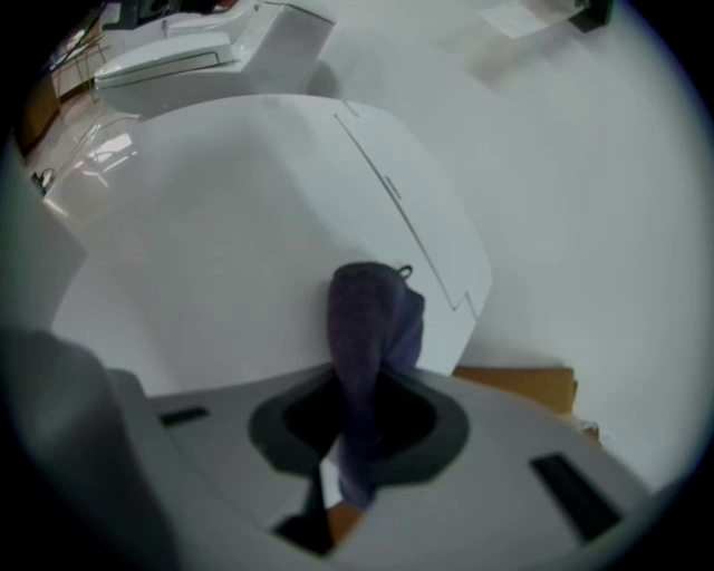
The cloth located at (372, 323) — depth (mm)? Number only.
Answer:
100
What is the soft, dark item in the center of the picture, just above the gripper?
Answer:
A dark purple-blue cloth
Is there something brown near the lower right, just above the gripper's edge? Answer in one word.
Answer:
Yes
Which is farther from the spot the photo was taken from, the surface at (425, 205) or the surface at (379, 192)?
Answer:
surface at (425, 205)
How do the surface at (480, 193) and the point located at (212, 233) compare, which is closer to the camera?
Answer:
point located at (212, 233)
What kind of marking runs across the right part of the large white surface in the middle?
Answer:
A thin dark line runs diagonally across it.
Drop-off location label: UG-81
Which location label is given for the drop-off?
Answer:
The drop-off location label is UG-81.
